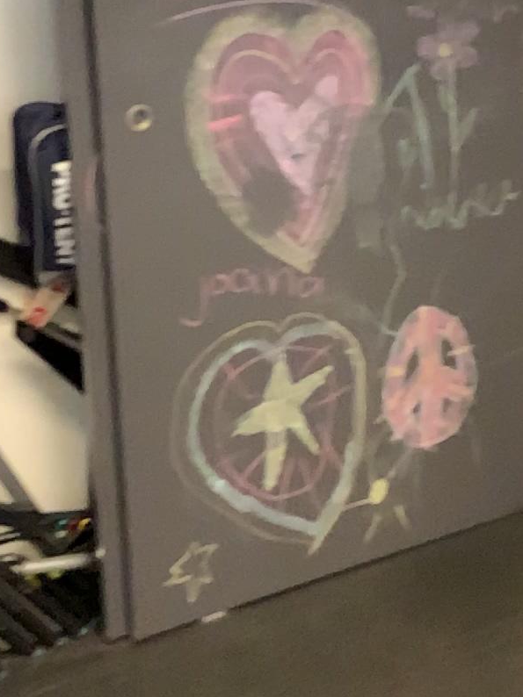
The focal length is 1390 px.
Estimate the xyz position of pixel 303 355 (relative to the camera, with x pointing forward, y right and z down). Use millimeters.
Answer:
(2803, 84, 12)

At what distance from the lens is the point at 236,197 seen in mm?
2612

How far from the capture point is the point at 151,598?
2798mm

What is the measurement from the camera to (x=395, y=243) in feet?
9.32

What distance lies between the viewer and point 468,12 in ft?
9.09

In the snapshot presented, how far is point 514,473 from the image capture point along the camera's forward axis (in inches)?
128

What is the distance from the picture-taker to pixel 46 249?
2.59 metres

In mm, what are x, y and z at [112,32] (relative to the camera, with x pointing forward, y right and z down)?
(2392, -261, -552)

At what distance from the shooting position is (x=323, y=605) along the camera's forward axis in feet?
9.57

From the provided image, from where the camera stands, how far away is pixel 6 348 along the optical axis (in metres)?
2.78

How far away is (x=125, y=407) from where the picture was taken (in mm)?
2641
